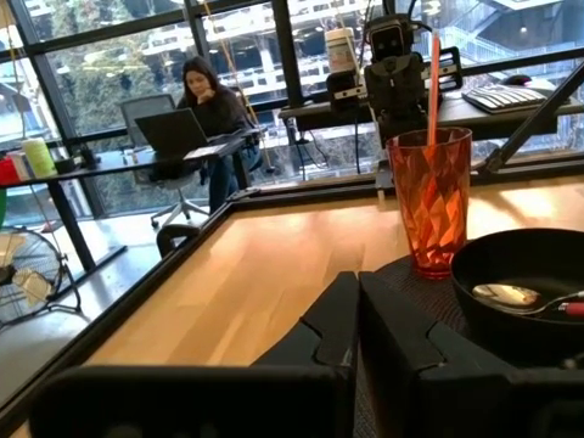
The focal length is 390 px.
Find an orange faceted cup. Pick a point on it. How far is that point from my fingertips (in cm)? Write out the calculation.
Where the fingertips would meet: at (357, 291), depth ≈ 11.0 cm
Orange faceted cup: at (430, 166), depth ≈ 39.0 cm
Forward = object depth - fingertip depth = 39.0 - 11.0 = 28.0 cm
Right of the fingertips ≈ 9.8 cm
Down from the fingertips ≈ -7.5 cm
Straight-line distance = √(forward² + right² + down²) = √(28.0² + 9.8² + (-7.5)²) = 30.6 cm
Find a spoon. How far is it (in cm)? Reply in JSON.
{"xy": [516, 299], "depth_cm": 34.6}
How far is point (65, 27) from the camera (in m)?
3.249
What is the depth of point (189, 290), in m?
0.522
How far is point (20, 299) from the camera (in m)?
2.191
